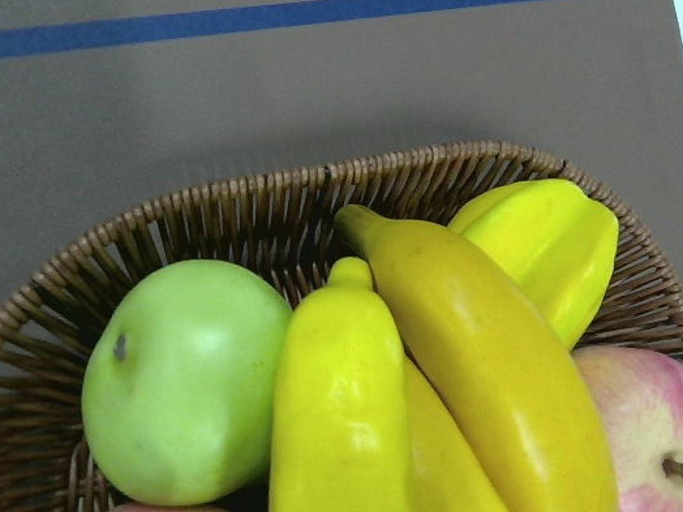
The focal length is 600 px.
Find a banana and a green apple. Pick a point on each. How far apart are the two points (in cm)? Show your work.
Banana: pixel (501, 369), depth ≈ 14.8 cm
Green apple: pixel (184, 357), depth ≈ 16.5 cm
Offset across the image ≈ 8.1 cm
Depth offset = 16.5 - 14.8 = 1.7 cm
Straight-line distance = √(offset across the image² + depth offset²) = √(8.1² + 1.7²) = 8.3 cm
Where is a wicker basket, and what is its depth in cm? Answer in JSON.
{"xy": [8, 483], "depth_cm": 18.9}
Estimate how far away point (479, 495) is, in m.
0.142
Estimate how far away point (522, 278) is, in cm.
19.8
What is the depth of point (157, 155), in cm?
23.1
